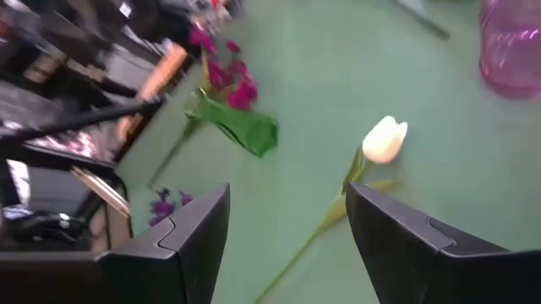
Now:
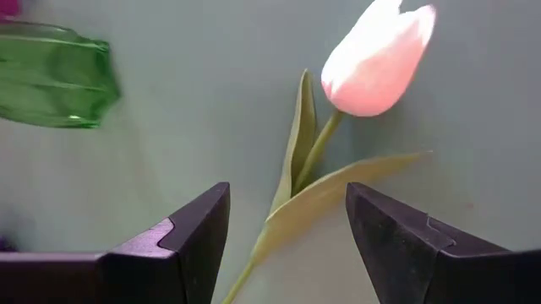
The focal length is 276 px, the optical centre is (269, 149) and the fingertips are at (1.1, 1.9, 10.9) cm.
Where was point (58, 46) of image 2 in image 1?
[260, 120]
